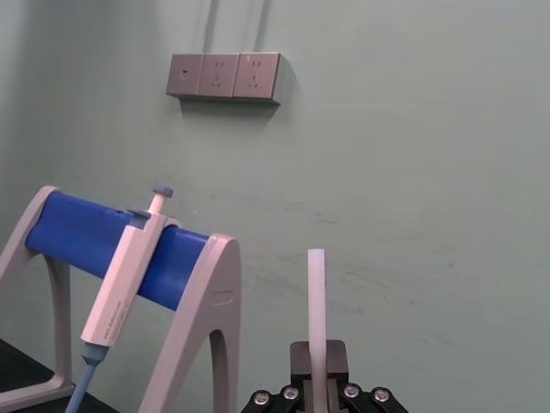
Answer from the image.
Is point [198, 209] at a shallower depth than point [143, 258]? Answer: no
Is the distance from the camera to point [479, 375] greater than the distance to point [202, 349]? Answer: no
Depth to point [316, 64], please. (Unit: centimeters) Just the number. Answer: 77.0
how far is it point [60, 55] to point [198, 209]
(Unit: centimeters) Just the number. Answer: 66.1
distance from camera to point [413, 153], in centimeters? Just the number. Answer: 67.0
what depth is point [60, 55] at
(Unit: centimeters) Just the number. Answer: 116.6
